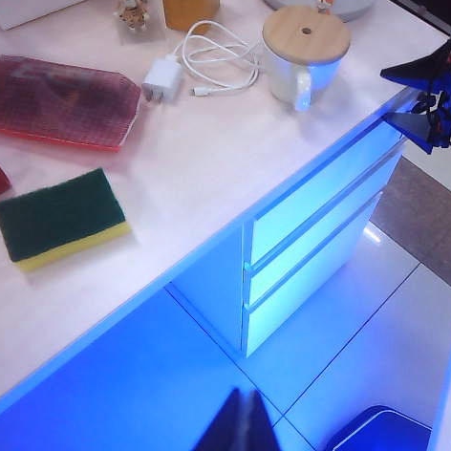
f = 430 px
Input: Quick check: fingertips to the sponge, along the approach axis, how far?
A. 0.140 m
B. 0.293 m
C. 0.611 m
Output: B. 0.293 m
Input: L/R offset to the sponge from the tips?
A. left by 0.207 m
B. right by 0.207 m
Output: A. left by 0.207 m
